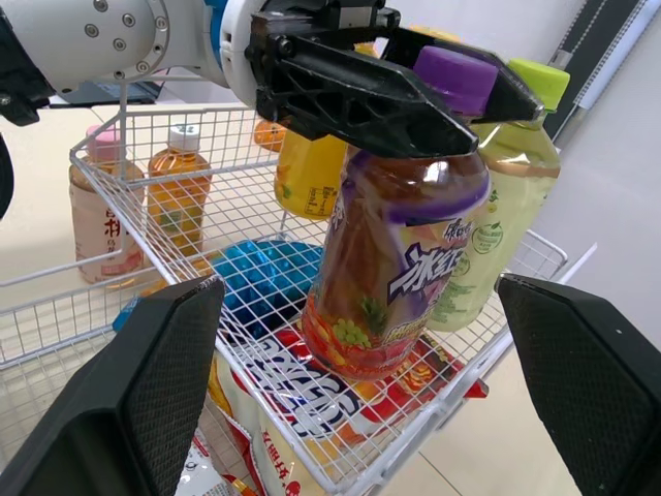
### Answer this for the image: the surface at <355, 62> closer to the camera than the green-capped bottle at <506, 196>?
yes

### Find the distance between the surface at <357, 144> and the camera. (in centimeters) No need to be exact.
14 cm

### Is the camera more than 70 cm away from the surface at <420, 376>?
no

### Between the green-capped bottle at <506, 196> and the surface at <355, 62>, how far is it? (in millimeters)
114 mm

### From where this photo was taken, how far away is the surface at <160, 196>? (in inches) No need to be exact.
14 in

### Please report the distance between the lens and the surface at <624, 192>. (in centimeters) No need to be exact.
63 cm

